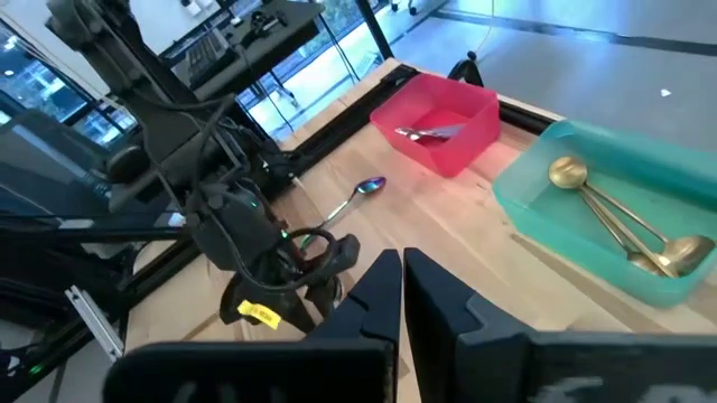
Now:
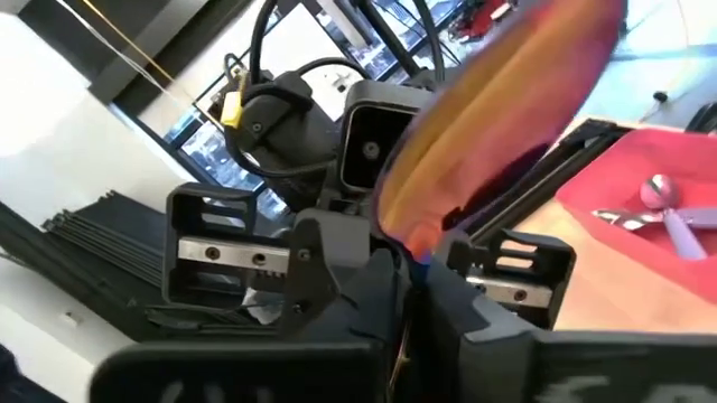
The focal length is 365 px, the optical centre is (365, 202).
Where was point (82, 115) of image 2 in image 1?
out of view
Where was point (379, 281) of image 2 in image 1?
on the gripper
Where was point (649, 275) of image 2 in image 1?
[417, 167]
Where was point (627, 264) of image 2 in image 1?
[408, 162]
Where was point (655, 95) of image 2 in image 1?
[469, 54]
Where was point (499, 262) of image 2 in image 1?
moved
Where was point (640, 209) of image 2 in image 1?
[419, 128]
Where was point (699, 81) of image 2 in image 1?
[495, 46]
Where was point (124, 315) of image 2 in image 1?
out of view
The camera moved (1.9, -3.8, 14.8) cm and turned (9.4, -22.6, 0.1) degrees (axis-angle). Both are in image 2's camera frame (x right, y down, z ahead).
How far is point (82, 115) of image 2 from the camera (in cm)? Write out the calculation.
Match in image 1: out of view, so can't triangulate
Depth by eye ≈ 259.1 cm
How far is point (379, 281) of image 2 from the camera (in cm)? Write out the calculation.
Match in image 1: it moves with the camera, so can't triangulate
Depth by eye ≈ 8.1 cm
